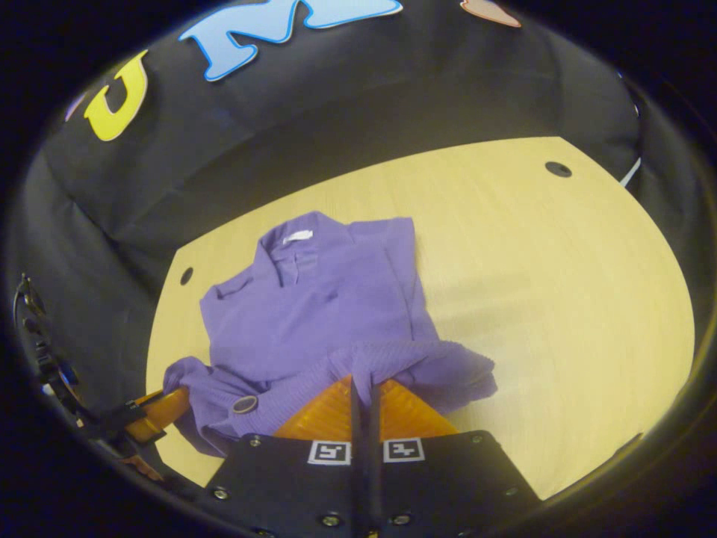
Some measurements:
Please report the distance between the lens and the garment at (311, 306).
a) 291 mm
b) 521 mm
a)
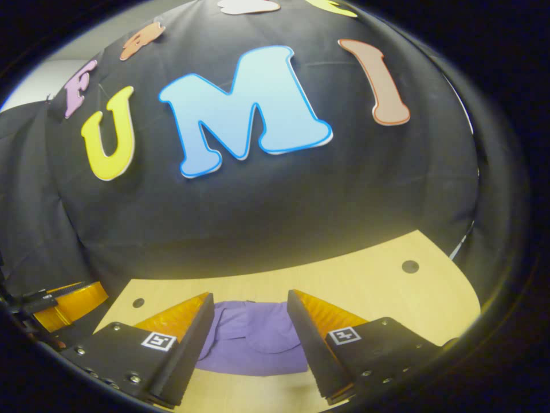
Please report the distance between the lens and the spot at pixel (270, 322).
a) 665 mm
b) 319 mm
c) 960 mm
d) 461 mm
b)
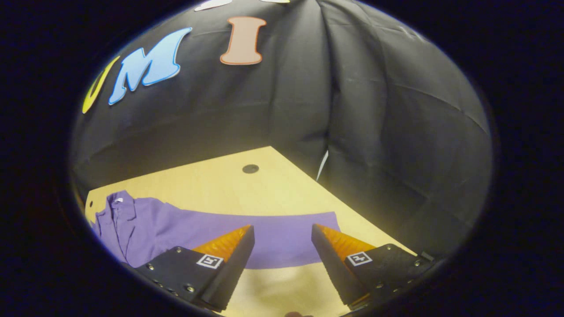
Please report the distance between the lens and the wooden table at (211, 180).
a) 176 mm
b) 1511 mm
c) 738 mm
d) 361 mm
d)
